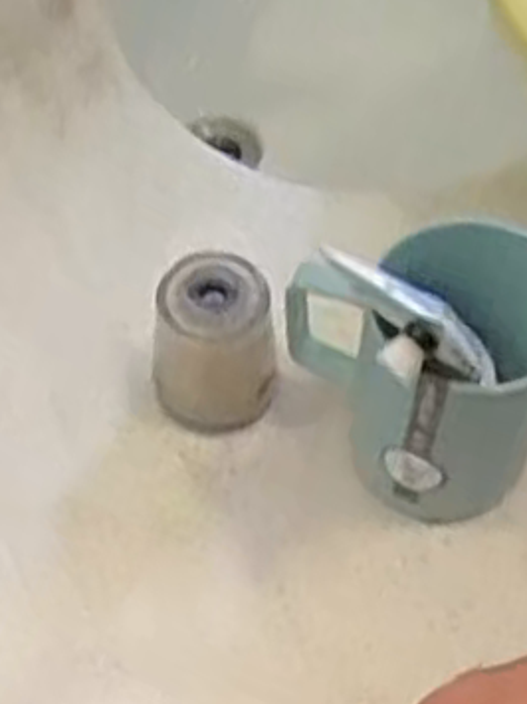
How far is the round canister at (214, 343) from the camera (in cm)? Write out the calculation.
Edges: (212, 251), (212, 435)
True span ~ 8.0 cm
Span in the image = 435 - 251 = 184 px
Focal length ~ 1230 px
Depth = focal length * true span / span in the image = 1230 * 8.0 / 184 = 53.5 cm
